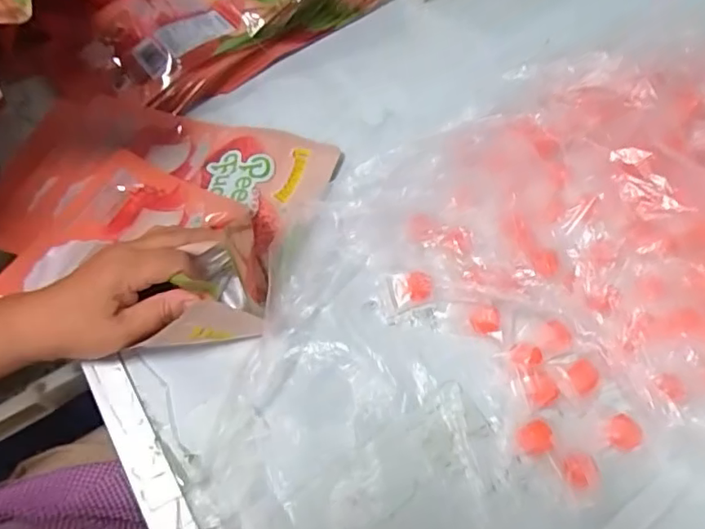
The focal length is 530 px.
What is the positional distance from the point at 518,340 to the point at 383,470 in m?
0.127

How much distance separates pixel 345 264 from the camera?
0.407m

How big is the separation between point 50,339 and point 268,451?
0.519 feet

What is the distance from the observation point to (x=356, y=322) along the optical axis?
39.1 centimetres

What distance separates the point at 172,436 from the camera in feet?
1.173

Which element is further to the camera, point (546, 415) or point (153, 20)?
point (153, 20)

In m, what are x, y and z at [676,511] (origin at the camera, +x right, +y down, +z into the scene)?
(0.192, 0.146, 0.306)

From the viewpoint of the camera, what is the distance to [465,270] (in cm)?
35.0

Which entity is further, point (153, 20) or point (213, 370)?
point (153, 20)

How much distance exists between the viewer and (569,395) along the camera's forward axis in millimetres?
338

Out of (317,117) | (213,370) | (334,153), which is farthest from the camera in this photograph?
(317,117)

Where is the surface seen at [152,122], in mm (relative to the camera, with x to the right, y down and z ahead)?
(-183, -131, 499)

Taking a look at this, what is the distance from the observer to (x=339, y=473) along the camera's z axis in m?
0.334

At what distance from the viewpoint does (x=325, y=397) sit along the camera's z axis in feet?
1.190

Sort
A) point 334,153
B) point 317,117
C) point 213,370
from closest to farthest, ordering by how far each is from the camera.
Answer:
point 213,370 < point 334,153 < point 317,117

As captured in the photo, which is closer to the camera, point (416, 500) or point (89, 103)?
point (416, 500)

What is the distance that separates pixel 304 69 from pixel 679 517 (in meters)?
0.486

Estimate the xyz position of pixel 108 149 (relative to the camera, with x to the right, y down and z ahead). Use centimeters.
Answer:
(-21.4, -10.1, 48.0)

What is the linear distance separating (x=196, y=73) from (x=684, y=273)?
0.446 m

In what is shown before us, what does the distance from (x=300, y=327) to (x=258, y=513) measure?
0.407ft

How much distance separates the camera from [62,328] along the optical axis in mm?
351

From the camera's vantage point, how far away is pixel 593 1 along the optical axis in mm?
556

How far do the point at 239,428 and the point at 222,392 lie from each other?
0.029m
